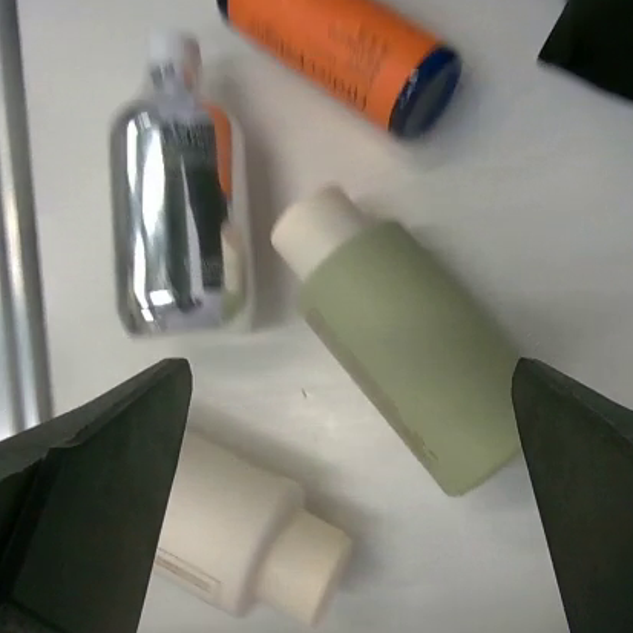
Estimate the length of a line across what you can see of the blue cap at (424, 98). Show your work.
Physical span ≈ 4.9 cm
Opposite edges: (400, 136), (455, 51)
Span in the image = √((455 − 400)² + (136 − 51)²) = 101 px
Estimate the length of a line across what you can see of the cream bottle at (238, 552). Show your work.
Physical span ≈ 6.7 cm
Opposite edges: (213, 605), (278, 474)
Span in the image = √((278 − 213)² + (605 − 474)²) = 146 px
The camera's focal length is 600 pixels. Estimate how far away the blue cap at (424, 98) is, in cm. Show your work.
Depth = focal length × physical span / span in the image = 600 × 4.9 / 101 = 29.1 cm
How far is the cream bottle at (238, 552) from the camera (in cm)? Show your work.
Depth = focal length × physical span / span in the image = 600 × 6.7 / 146 = 27.5 cm
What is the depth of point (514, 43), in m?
0.335
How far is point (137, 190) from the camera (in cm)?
30.7
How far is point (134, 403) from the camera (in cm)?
11.5
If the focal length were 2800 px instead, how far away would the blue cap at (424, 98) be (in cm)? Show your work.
Depth = focal length × physical span / span in the image = 2800 × 4.9 / 101 = 135.8 cm
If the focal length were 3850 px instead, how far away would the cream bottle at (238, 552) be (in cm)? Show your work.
Depth = focal length × physical span / span in the image = 3850 × 6.7 / 146 = 176.7 cm
